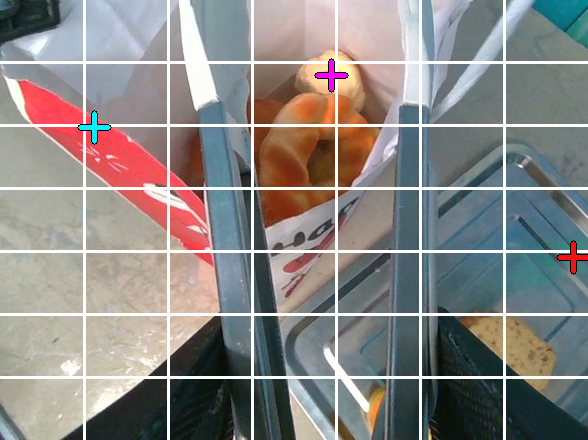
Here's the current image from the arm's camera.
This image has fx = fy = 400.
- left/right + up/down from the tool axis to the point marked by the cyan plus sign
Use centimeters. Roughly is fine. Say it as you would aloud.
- nine centimetres left / three centimetres up
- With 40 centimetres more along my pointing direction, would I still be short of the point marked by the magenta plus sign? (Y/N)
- N
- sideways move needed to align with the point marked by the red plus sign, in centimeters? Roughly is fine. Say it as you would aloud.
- twenty-five centimetres right
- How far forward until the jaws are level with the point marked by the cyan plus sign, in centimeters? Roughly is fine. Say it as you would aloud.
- seven centimetres
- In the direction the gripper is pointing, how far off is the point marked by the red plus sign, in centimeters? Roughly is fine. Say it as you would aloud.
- twenty-seven centimetres
